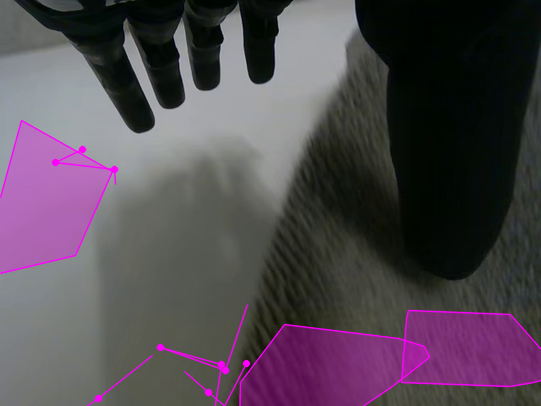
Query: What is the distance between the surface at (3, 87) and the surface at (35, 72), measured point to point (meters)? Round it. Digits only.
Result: 0.05
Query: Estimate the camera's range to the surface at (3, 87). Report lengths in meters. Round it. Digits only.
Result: 0.38
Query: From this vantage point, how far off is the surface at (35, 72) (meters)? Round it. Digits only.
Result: 0.42
